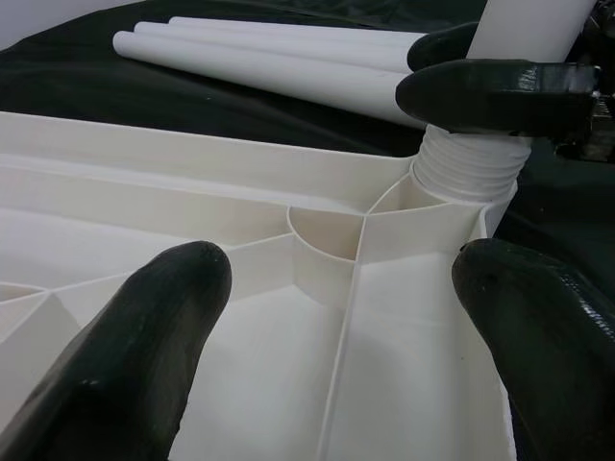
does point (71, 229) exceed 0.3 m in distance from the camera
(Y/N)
N.
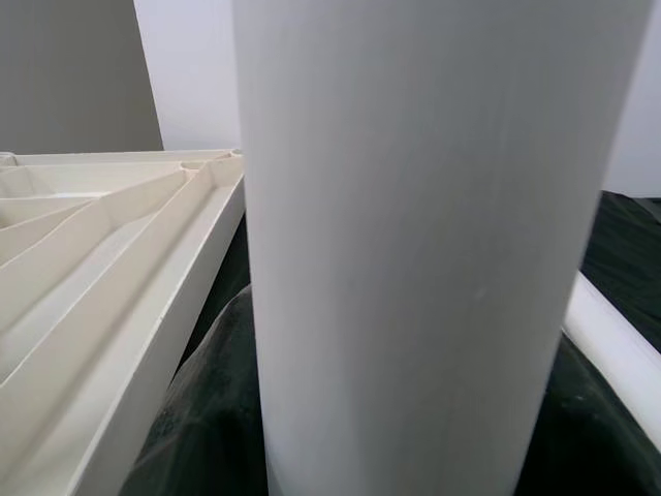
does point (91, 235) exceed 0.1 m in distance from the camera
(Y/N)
Y.
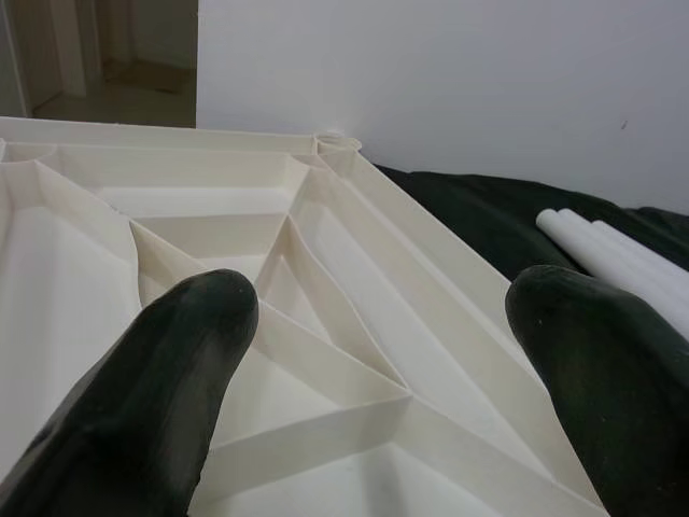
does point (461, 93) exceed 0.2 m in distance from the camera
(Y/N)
Y.
